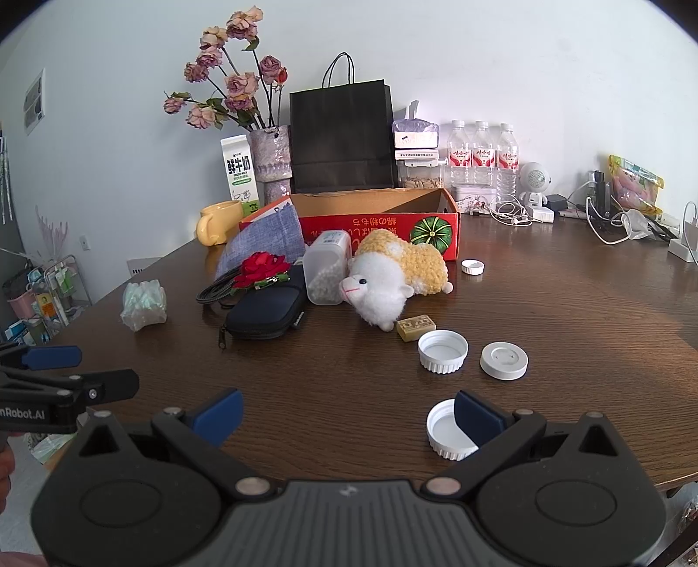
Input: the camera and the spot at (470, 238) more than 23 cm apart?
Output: yes
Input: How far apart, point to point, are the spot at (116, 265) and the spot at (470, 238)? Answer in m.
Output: approximately 1.552 m
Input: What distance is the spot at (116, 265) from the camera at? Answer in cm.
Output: approximately 127.9 cm
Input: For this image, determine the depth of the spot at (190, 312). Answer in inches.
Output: approximately 15.2 in
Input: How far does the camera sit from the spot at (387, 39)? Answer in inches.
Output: approximately 24.3 in
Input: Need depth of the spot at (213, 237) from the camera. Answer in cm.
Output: approximately 61.8 cm
